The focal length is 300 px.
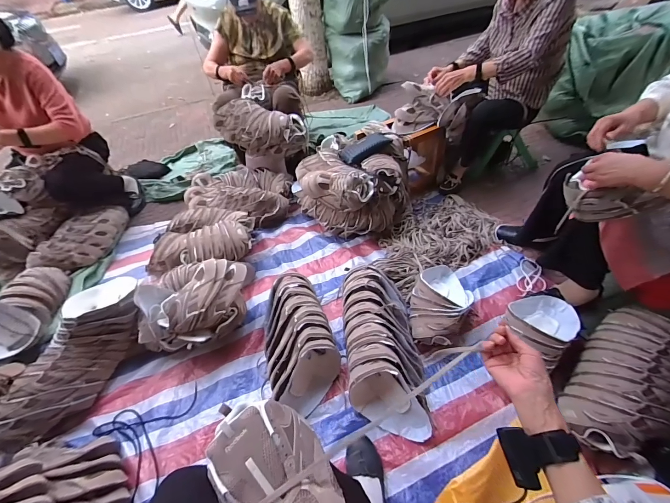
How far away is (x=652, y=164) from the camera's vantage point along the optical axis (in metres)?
0.691

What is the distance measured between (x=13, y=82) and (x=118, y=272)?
922 mm

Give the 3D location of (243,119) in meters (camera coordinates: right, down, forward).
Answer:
(-0.449, -0.648, 1.484)

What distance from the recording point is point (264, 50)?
1.709 m

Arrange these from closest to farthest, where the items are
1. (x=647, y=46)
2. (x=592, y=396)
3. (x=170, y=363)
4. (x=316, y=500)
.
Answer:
(x=316, y=500) → (x=592, y=396) → (x=170, y=363) → (x=647, y=46)

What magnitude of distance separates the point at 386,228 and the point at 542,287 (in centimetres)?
67.7

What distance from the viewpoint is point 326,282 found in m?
1.284

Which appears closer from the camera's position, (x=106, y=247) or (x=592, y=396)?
(x=592, y=396)

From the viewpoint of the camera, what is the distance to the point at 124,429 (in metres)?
0.926

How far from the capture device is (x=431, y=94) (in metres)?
1.433

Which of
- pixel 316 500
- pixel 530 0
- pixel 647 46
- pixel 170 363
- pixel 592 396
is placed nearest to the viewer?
pixel 316 500

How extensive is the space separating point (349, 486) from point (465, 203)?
4.359ft

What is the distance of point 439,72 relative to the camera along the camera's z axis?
4.941 feet

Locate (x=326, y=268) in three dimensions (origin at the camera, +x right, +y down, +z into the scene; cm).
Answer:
(-3.7, 7.4, 133.1)

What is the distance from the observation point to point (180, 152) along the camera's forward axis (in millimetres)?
2253

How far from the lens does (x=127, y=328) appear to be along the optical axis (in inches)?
41.48

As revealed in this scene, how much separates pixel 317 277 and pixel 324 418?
0.551m

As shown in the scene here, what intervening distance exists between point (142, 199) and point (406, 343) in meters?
1.738

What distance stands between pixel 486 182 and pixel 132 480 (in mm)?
1940

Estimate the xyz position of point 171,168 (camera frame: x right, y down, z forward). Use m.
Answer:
(-1.138, -0.581, 2.109)

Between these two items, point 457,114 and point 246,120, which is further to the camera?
point 246,120

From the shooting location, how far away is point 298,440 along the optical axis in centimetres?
46.5
